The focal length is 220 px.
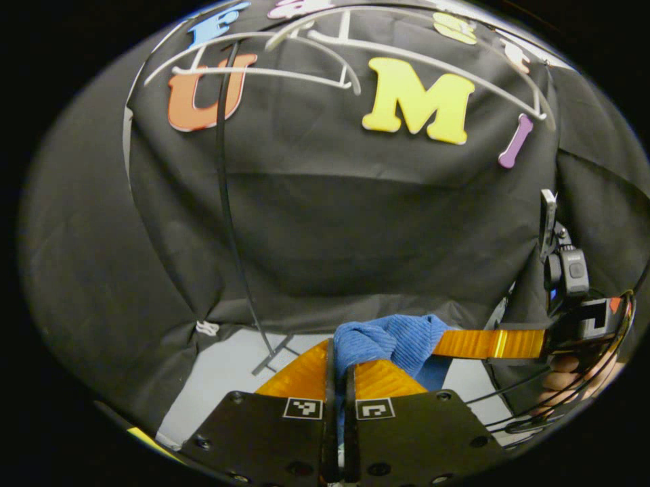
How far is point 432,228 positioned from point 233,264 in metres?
0.710

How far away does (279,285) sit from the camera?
0.766m

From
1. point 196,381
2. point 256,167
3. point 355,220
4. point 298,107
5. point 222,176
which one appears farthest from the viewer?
point 196,381

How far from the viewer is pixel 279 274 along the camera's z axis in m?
0.736

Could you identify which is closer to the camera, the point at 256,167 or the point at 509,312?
the point at 256,167

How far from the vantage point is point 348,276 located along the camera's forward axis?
74.3 cm

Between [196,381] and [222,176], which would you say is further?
[196,381]

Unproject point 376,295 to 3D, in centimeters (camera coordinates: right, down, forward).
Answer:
(20.1, 23.7, 81.8)

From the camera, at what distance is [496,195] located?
55.3cm

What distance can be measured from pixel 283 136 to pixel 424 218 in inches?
19.14

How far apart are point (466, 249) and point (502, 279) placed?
0.267 m

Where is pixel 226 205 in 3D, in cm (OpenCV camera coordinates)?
(-21.0, -9.0, 42.1)

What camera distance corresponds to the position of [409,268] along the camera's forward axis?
28.84 inches

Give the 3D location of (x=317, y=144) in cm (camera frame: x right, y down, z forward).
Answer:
(-2.3, -28.5, 49.6)

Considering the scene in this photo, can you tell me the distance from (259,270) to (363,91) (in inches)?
27.75

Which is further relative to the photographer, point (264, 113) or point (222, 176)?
point (264, 113)

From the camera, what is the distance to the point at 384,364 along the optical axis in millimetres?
102

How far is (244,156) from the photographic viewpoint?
0.510 metres

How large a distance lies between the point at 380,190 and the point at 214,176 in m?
0.475

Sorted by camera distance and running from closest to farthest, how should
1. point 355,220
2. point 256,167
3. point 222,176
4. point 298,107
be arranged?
point 222,176
point 298,107
point 256,167
point 355,220

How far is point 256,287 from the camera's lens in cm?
77.7

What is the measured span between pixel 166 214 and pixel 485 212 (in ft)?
3.665

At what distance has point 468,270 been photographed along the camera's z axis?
0.716 meters
